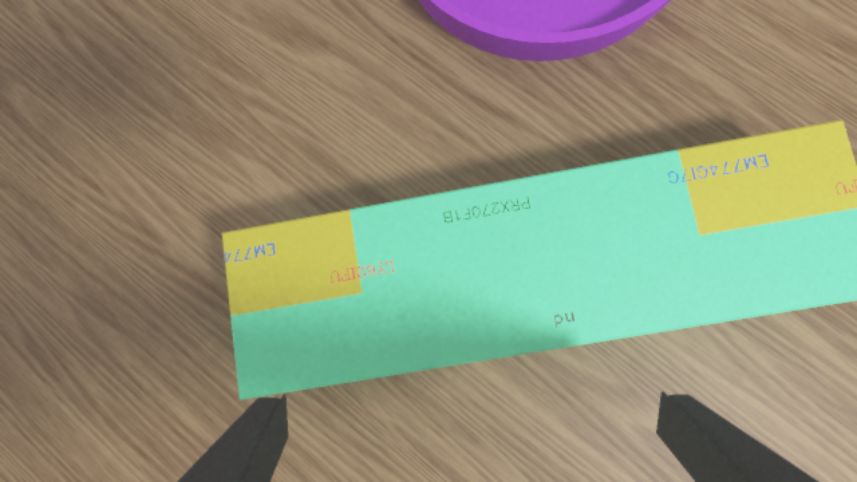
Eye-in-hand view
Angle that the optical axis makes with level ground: 81 deg
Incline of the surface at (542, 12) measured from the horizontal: 0 deg
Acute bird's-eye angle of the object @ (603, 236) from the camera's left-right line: 9 deg
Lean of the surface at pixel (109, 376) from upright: 90 deg
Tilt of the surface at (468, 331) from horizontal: 0 deg
